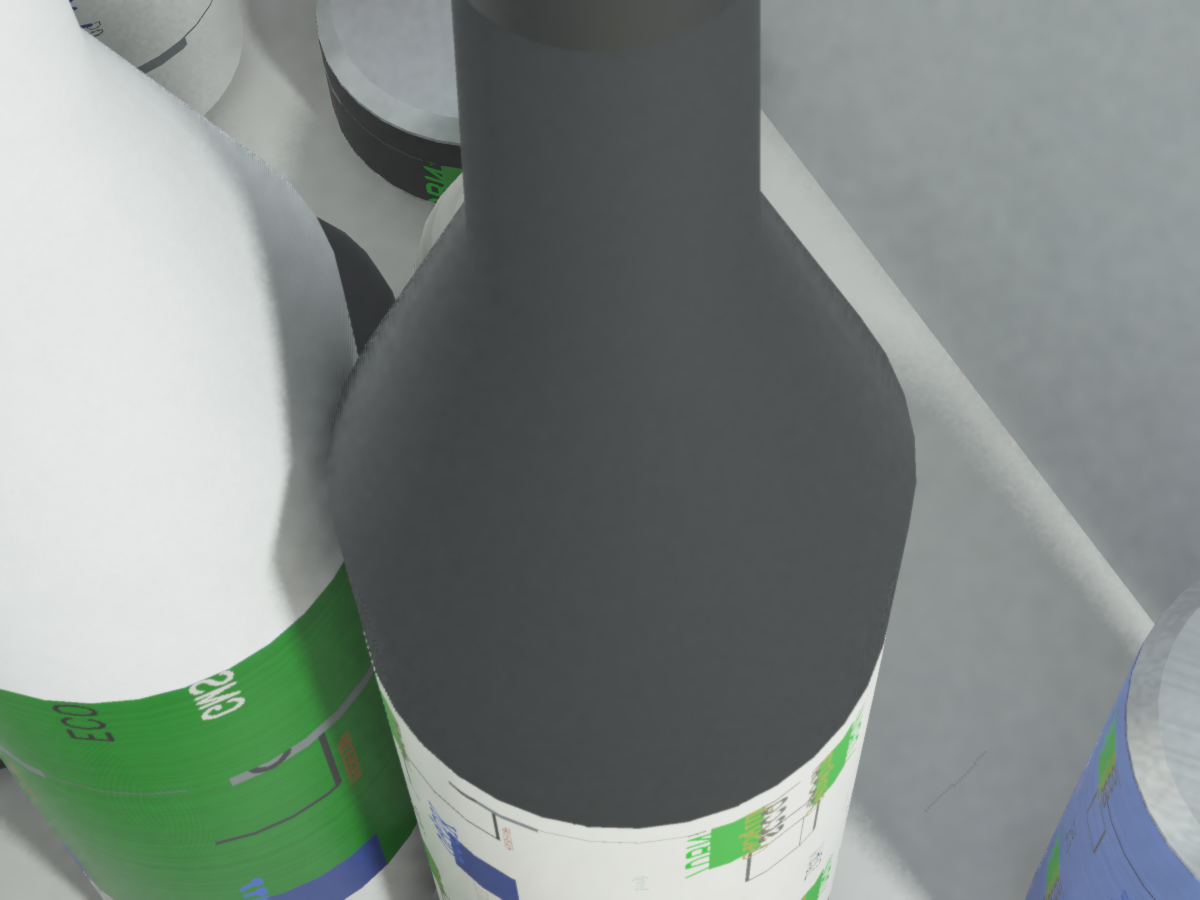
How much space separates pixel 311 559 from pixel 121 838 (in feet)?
0.270

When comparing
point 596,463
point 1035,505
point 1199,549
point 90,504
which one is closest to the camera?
point 596,463

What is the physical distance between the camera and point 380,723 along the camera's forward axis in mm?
363

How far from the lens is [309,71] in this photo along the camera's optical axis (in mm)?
551

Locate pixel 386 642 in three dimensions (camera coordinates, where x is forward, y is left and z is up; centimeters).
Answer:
(27.7, 2.7, -2.4)

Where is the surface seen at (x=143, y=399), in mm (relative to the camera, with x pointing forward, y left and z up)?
(262, 55, 6)

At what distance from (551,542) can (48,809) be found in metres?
0.154

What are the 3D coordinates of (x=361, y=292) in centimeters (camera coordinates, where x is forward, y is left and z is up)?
(45.3, 5.0, 3.3)

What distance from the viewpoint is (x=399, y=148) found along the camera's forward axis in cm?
51.0

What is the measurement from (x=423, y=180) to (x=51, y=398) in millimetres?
267

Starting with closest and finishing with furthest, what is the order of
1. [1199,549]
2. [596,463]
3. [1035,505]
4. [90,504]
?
[596,463], [90,504], [1199,549], [1035,505]

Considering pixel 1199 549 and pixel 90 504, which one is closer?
pixel 90 504

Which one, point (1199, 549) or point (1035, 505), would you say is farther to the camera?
point (1035, 505)

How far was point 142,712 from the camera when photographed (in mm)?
309

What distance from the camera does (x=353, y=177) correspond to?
534mm

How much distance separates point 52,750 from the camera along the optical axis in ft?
1.067

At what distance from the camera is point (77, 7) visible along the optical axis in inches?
19.07

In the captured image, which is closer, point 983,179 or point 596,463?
point 596,463

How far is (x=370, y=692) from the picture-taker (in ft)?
1.153

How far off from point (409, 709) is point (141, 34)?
25.8cm

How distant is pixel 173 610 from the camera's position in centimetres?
28.7

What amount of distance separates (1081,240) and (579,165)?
0.780ft

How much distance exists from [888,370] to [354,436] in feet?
0.225
